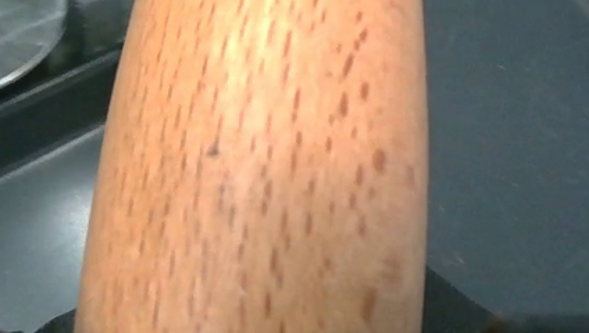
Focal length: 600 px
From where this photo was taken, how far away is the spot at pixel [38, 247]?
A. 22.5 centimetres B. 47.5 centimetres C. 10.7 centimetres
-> A
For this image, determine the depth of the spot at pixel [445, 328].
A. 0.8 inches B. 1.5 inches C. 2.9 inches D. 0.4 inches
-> C
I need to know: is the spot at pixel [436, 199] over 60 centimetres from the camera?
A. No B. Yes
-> A
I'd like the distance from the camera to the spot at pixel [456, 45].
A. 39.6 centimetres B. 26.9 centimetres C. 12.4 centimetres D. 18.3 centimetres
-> B
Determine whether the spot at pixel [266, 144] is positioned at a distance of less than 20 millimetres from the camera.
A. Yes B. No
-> B
